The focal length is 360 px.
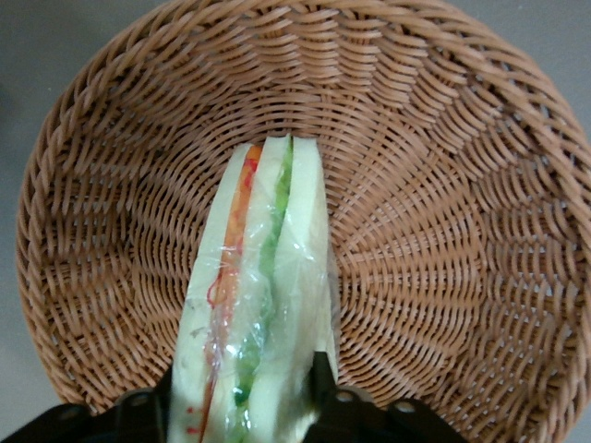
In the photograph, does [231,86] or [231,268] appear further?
[231,86]

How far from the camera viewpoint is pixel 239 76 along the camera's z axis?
18.6 centimetres

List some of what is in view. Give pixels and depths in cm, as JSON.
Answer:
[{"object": "sandwich", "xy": [263, 277], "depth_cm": 14.1}, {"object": "basket", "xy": [443, 232], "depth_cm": 19.6}]

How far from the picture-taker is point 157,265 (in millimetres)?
224

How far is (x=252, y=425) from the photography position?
0.12 meters

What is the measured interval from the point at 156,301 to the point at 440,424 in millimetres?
185

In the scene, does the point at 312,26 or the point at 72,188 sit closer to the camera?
the point at 312,26

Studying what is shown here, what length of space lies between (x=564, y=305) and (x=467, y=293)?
0.155 ft

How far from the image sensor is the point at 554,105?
14.1cm

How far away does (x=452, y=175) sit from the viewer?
191 mm

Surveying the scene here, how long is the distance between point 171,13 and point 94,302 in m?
0.17

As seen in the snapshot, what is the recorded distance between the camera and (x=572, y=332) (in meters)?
0.16

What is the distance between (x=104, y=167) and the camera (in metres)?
0.20

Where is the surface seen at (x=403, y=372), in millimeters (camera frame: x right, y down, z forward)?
(65, 91, 221)

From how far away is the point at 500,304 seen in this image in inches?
7.70

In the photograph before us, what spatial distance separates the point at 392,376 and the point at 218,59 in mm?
206

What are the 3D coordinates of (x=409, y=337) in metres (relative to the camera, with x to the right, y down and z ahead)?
(0.067, 0.066, 0.213)
